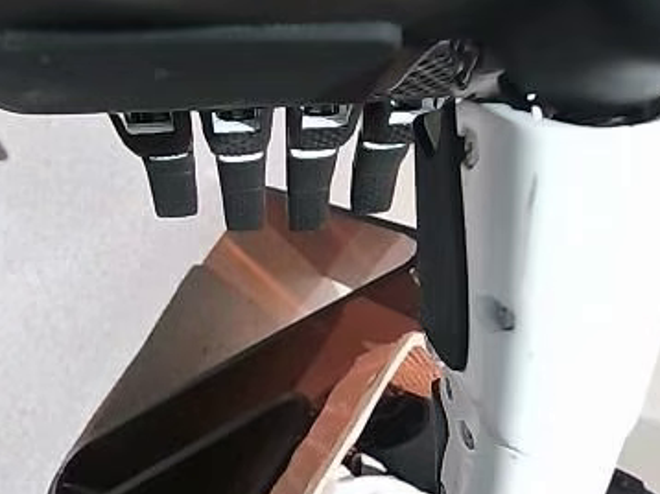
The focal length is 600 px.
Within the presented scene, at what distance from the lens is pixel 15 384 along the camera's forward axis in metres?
0.501

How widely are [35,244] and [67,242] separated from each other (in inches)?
1.10

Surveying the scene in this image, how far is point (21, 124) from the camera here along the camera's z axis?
48.6cm

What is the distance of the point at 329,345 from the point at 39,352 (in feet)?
0.878

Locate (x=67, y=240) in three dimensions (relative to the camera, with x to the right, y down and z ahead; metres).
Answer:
(-0.240, -0.005, 0.523)

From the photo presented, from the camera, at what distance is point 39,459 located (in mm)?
521

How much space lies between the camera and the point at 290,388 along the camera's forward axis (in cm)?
45.7

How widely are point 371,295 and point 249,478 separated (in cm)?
16.9

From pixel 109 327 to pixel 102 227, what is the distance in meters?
0.097

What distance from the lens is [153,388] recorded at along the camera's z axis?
1.944 ft

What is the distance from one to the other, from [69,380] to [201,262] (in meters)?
0.176

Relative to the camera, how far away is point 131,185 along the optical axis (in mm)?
559

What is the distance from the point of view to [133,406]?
1.893 ft

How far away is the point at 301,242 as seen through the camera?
58.2cm

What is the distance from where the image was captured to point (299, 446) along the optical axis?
40.9cm

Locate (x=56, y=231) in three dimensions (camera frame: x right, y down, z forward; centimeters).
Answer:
(-24.7, -1.4, 51.5)

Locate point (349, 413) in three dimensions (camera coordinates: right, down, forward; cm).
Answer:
(1.2, 11.2, 39.6)
